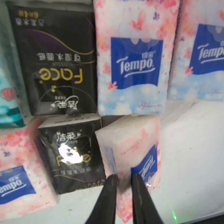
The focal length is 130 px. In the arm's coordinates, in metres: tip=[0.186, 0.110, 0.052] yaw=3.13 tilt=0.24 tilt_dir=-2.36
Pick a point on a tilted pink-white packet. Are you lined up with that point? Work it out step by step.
Tilted pink-white packet: at (131, 144)
Going straight down, the gripper lands at: (126, 182)
Gap right in the image ≈ 0.004 m
Gap up in the image ≈ 0.028 m
Image right, in the arm's axes = (cos(yaw), sin(yaw)) = (cos(3.13), sin(3.13)) = (-1.000, 0.012)
Image up, in the arm's axes = (-sin(yaw), cos(yaw)) = (-0.012, -1.000)
Move = gap right × image right + gap up × image up = 0.004 × (-1.000, 0.012) + 0.028 × (-0.012, -1.000) = (-0.004, -0.028) m
Goal = tip + move = (0.186, 0.110) + (-0.004, -0.028) = (0.182, 0.082) m
Length of the move = √((-0.004)² + (-0.028)²) = 0.028 m
Lined up (within 0.02 m)? 0.028 ≥ 0.02, so no
